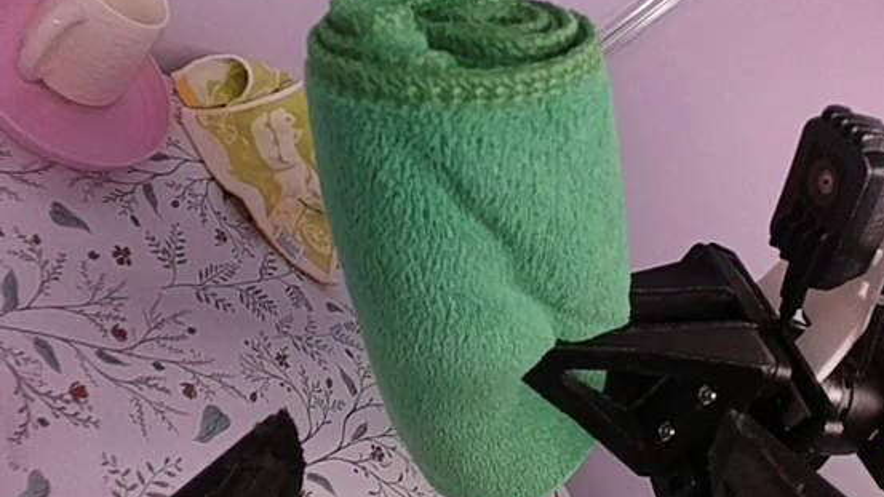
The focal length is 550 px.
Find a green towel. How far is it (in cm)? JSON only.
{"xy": [467, 141], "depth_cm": 8.7}
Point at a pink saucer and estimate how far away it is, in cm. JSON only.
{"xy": [83, 138], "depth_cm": 31.0}
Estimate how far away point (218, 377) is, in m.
0.307
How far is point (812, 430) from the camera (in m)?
0.145
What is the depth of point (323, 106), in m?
0.091
